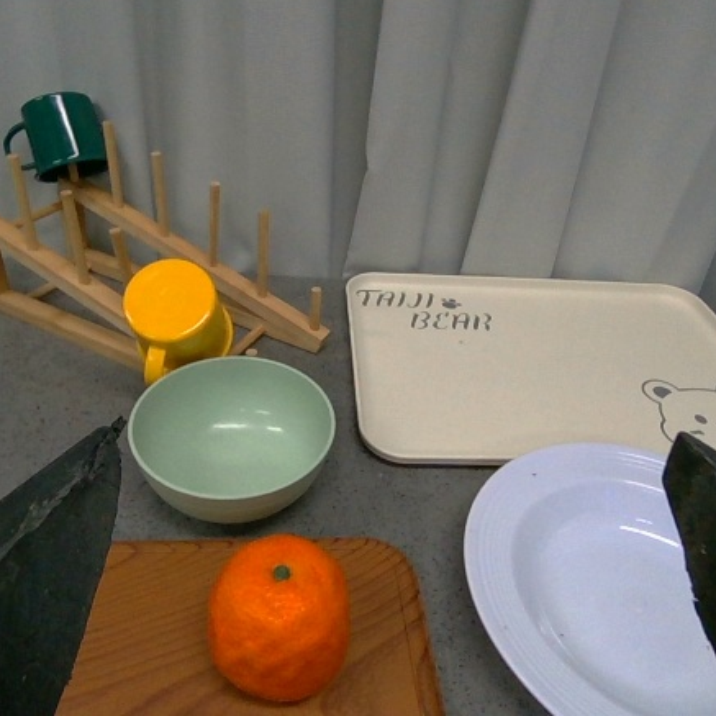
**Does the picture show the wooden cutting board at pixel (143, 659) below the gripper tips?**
Yes.

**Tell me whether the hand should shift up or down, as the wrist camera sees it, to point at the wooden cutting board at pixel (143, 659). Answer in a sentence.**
In the wrist camera image, pointing straight at the wooden cutting board requires the gripper to move down.

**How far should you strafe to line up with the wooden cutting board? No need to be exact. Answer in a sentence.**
The sideways correction needed to align the end effector with the wooden cutting board is 108 millimetres to the left.

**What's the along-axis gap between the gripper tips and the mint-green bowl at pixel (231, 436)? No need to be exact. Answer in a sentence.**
The remaining forward travel before the fingers are even with the mint-green bowl is 306 millimetres.

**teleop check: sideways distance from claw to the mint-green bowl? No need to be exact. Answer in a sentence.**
I need to move sideways to line up with the mint-green bowl, and the move is 81 millimetres to the left.

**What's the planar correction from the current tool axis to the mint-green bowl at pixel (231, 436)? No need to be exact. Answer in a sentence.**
The in-plane displacement from the gripper axis to the mint-green bowl at pixel (231, 436) amounts to 81 millimetres to the left and 244 millimetres down.

